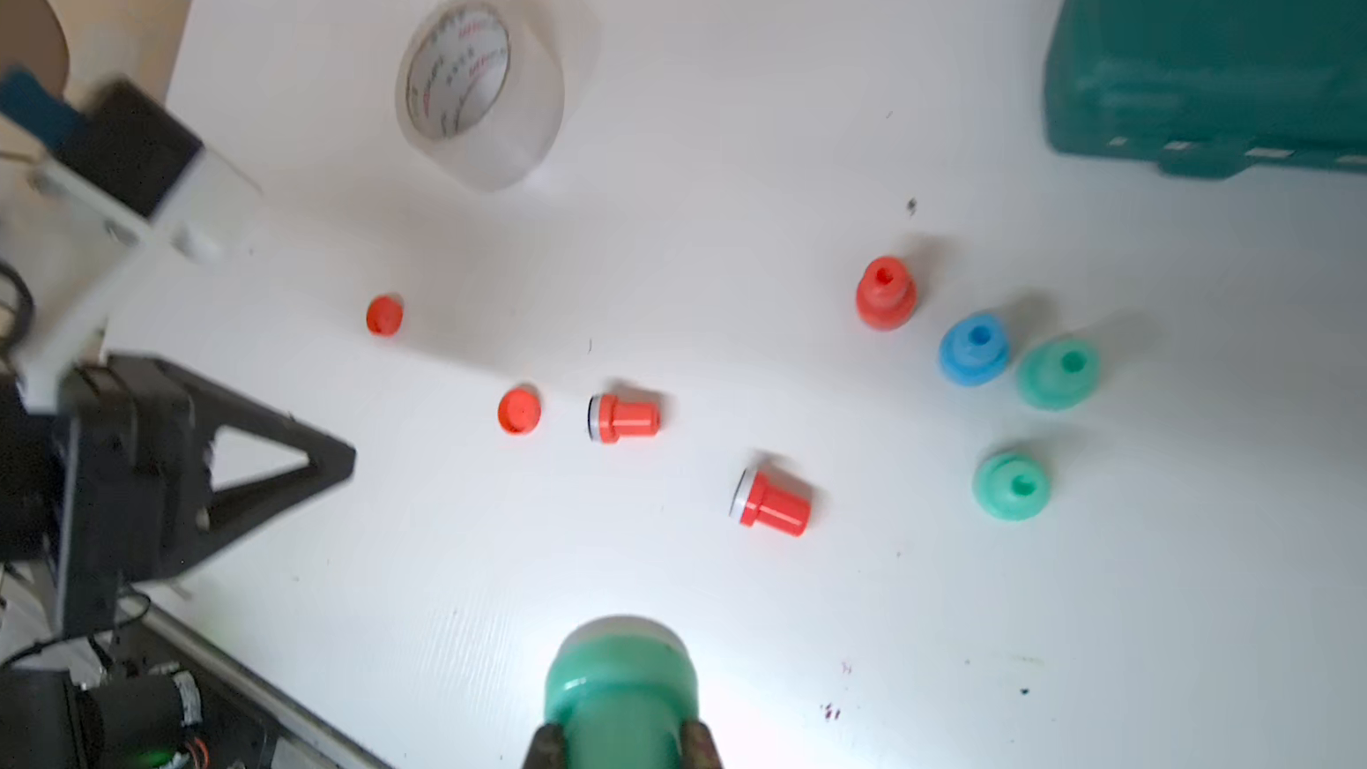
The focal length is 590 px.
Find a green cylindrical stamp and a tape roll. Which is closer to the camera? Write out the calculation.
Green cylindrical stamp: at (621, 675), depth ≈ 9.2 cm
Tape roll: at (457, 106), depth ≈ 40.0 cm
Depths: 9.2 < 40.0
Answer: green cylindrical stamp
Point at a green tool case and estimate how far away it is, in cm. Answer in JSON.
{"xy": [1256, 33], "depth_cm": 20.5}
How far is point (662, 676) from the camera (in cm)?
9.2
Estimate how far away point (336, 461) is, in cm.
26.2
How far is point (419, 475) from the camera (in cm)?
39.6
